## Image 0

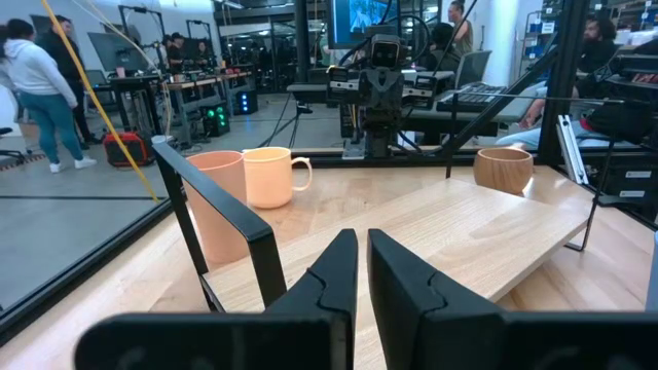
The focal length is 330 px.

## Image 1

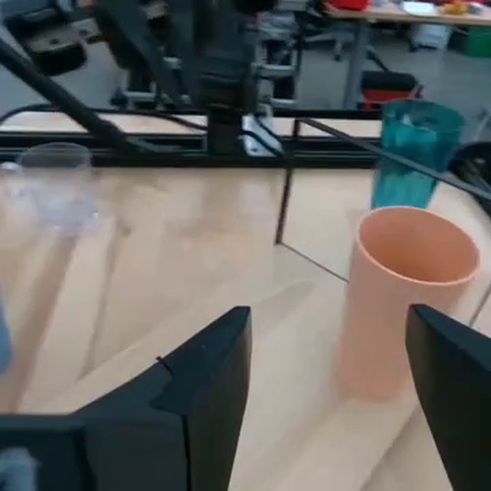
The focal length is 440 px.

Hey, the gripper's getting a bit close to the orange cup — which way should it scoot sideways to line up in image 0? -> Left.
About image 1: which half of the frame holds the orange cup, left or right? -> Right.
